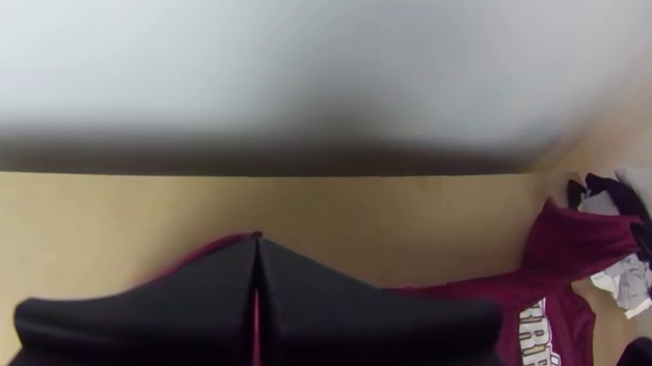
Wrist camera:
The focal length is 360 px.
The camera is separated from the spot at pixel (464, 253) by 40.6cm.
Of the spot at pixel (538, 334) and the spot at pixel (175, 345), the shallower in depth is the spot at pixel (175, 345).
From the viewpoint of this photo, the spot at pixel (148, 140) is 39.0cm away.
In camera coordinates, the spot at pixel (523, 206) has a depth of 52.8cm.
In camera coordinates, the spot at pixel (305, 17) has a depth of 31.7cm.
